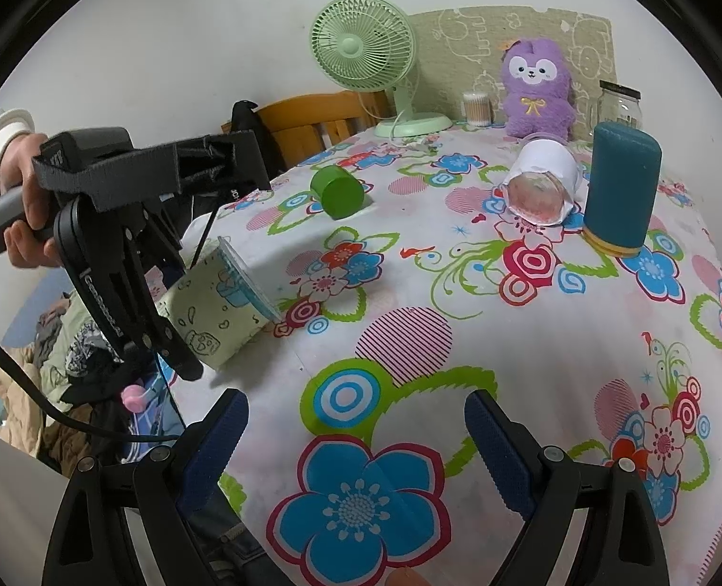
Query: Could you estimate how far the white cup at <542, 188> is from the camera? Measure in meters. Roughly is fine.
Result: 0.20 m.
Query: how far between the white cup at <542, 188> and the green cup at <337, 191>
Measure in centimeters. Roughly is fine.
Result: 20 cm.
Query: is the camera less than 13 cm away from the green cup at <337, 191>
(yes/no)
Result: No.
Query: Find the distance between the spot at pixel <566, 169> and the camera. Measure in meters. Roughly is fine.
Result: 0.19 m.
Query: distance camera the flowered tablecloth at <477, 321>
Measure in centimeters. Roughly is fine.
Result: 17 cm.
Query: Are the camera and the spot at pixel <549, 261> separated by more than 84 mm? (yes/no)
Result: Yes.
